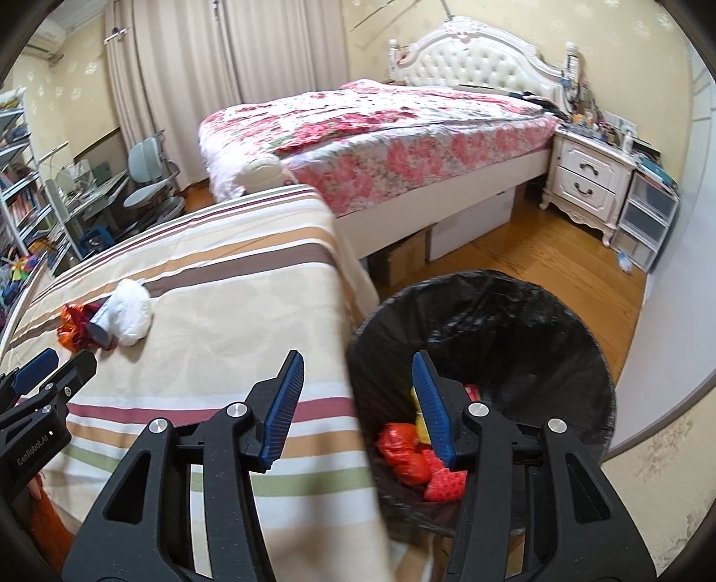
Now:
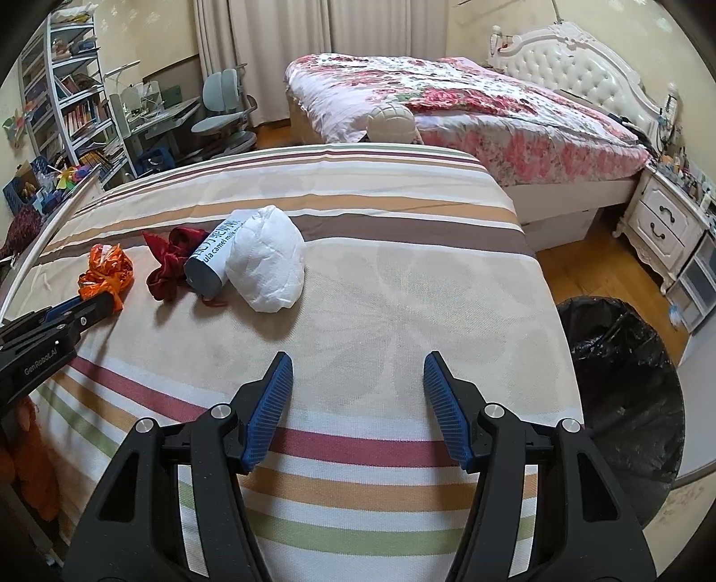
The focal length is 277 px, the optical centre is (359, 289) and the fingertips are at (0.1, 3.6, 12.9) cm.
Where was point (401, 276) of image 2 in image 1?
[204, 305]
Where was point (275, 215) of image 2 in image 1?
[126, 284]
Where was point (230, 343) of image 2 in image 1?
[116, 367]
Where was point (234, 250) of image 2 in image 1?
[108, 311]
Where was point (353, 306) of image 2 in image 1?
[173, 332]
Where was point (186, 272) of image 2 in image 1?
[90, 332]
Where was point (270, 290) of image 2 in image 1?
[124, 330]
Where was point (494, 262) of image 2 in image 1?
[276, 276]
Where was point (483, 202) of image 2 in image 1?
[291, 228]
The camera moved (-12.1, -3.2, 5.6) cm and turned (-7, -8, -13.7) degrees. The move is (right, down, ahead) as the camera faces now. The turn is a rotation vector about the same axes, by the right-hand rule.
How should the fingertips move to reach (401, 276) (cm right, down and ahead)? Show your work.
Same point in image 1: (204, 305)
Lens distortion: too large to triangulate
Depth: about 16.3 cm
Right of the camera = (x - centre x) * depth / focal length = (401 - 359) * 16.3 / 277 = 2.5 cm
Down from the camera = (y - centre y) * depth / focal length = (276 - 289) * 16.3 / 277 = -0.8 cm
From the fingertips = (right, down, depth) - fingertips = (2.5, -0.8, 16.3) - (0.1, 3.6, 12.9) = (2.4, -4.4, 3.4) cm
Between the fingers? no
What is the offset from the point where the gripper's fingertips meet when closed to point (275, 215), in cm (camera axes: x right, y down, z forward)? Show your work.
Same point in image 1: (126, 284)
Lens distortion: too large to triangulate
Depth: about 14.0 cm
Right of the camera: about -4.5 cm
Down from the camera: about -4.0 cm
From the fingertips = (right, down, depth) - fingertips = (-4.5, -4.0, 14.0) - (0.1, 3.6, 12.9) = (-4.6, -7.6, 1.1) cm
Between the fingers? no
